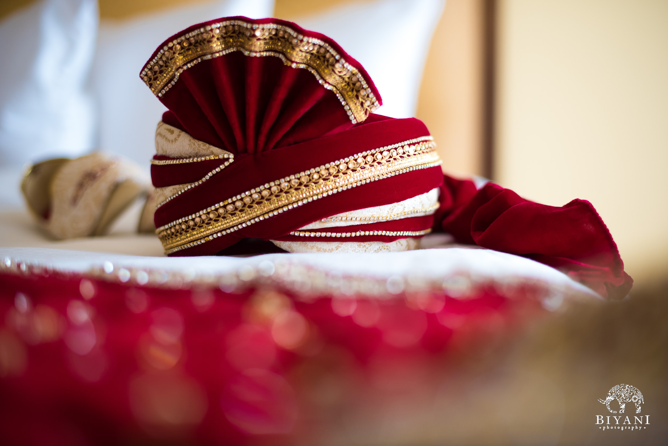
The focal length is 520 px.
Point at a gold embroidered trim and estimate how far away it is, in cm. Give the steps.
Pixel: (298, 192)
Endpoints: (161, 238), (434, 144)
Size in pixels = sqrt((434 - 161)^2 + (238 - 144)^2) = 289 px
Real size: about 25.0 cm
Depth = focal length * real size / size in pixels = 520 * 25.0 / 289 = 45.0 cm
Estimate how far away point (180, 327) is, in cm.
29.9
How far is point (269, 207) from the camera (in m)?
0.441
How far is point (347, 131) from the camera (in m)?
0.453
